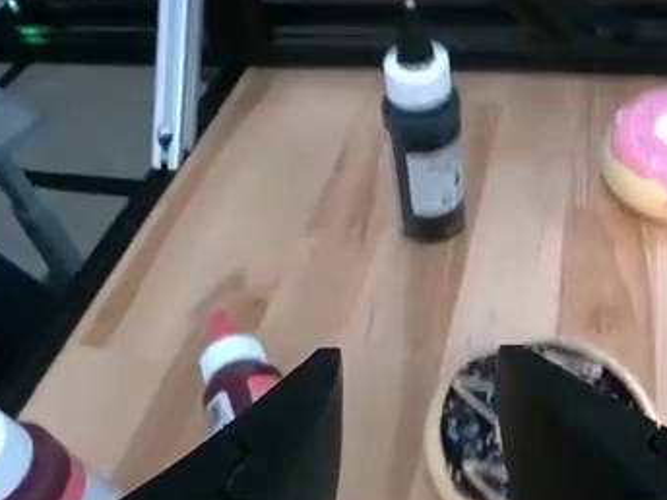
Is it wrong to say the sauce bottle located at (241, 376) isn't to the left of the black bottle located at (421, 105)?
Yes

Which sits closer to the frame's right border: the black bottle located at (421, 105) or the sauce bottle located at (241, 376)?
The black bottle

